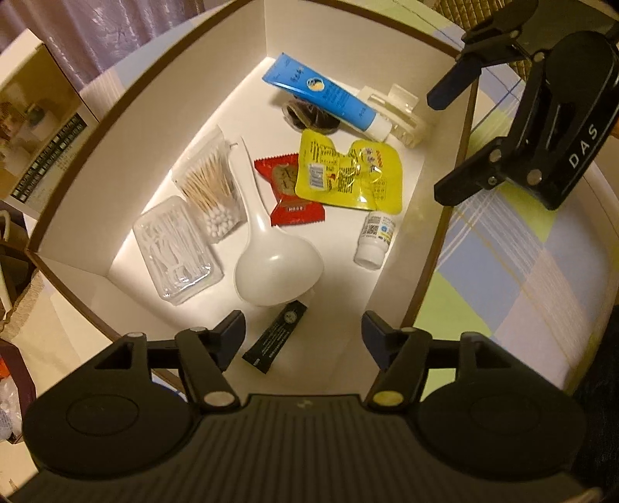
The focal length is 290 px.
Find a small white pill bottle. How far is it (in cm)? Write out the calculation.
Pixel: (374, 240)
Edge pixels: (359, 235), (390, 245)
Span in pixels = √((390 − 359)² + (245 − 235)²) = 33 px
Actual span ≈ 2.8 cm
Distance from the camera = focal length × actual span / span in pixels = 290 × 2.8 / 33 = 24.6 cm
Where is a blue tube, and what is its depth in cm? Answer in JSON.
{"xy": [324, 96], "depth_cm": 25.6}
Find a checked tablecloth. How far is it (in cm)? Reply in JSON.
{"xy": [522, 271], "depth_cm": 26.2}
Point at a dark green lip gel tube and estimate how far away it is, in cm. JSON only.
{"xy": [274, 336], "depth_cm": 22.9}
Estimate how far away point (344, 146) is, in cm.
28.7
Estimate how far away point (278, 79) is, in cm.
24.9
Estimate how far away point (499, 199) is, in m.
0.286
